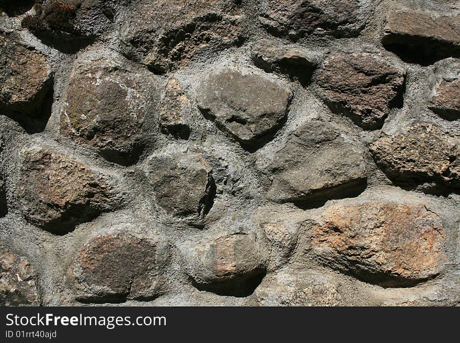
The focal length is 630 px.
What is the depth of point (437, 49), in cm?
140.3
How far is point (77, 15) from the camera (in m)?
1.423
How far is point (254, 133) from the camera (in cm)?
142.9
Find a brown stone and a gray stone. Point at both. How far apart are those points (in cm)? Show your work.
Brown stone: pixel (381, 241), depth ≈ 141.4 cm
Gray stone: pixel (314, 165), depth ≈ 143.5 cm
Gap in the image plane ≈ 22.7 cm
Depth gap = 143.5 - 141.4 = 2.1 cm
Straight-line distance = √(gap in the image plane² + depth gap²) = √(22.7² + 2.1²) = 22.8 cm
